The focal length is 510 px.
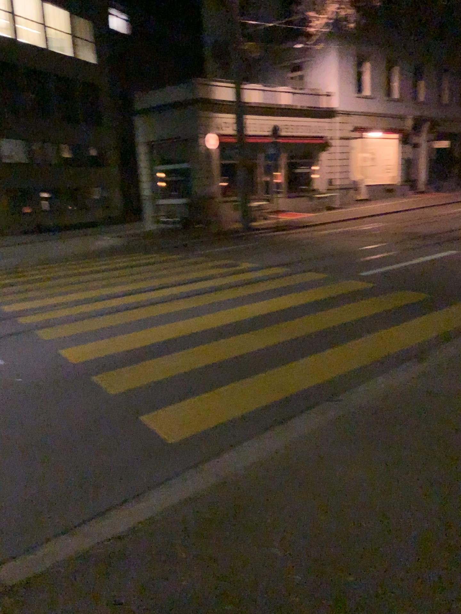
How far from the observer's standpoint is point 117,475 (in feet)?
10.8

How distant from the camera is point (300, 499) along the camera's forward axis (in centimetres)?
280

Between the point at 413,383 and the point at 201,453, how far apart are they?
196 centimetres

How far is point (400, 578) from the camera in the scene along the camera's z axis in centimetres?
214

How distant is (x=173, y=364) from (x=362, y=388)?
1797 millimetres

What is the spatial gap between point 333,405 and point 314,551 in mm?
1823

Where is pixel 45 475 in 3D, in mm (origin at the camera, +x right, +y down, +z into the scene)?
(-1195, 1136, 3320)

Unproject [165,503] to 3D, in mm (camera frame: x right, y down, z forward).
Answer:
(-363, 1157, 2904)

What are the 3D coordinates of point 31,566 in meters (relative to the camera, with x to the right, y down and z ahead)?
(-0.94, 1.26, 2.41)

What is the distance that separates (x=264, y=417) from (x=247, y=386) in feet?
1.91

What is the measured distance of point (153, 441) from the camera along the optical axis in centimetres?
369

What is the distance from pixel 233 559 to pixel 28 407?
2567 mm

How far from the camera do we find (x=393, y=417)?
3.74 m

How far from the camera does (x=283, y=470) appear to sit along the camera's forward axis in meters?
3.13

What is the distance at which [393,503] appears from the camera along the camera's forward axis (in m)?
2.69

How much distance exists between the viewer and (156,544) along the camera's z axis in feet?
8.21

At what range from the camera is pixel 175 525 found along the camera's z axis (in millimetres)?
2664
